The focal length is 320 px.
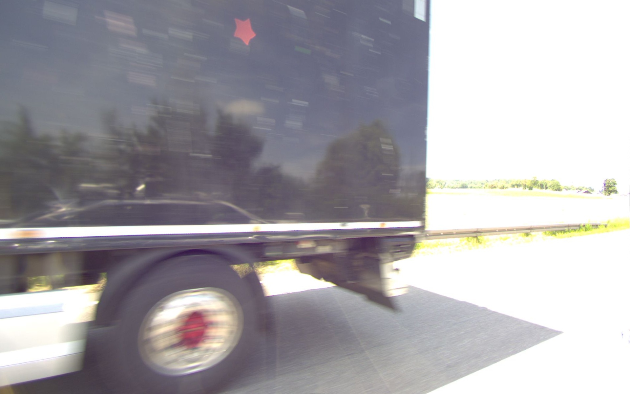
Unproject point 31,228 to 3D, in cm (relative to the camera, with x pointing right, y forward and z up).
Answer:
(-156, 177, -15)

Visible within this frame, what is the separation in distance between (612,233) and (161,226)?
64.5 ft

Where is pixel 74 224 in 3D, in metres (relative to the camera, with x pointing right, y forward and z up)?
(-1.40, 1.87, -0.14)

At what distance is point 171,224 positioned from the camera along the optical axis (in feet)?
7.11

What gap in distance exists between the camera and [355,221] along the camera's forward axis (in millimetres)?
3067

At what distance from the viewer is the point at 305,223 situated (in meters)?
2.76

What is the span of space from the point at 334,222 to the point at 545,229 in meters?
15.5

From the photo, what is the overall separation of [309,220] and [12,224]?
1892mm

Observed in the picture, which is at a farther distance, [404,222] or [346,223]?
[404,222]

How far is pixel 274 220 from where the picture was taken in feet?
8.51

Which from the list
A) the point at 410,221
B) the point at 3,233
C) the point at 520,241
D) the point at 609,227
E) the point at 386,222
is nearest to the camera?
the point at 3,233

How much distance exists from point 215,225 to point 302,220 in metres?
0.73

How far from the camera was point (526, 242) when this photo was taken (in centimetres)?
1142

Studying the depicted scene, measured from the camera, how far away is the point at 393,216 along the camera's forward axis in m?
3.17

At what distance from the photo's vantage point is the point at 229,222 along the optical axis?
2399 millimetres

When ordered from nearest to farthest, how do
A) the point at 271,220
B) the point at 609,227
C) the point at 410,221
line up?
the point at 271,220 < the point at 410,221 < the point at 609,227

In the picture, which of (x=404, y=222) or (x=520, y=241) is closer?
(x=404, y=222)

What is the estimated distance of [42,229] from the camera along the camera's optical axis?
71.1 inches

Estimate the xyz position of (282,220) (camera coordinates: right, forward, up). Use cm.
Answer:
(-29, 266, -17)

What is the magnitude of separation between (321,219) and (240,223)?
0.74 meters

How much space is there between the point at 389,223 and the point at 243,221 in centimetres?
156

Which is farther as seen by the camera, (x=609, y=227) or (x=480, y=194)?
(x=609, y=227)

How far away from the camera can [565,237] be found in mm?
13228
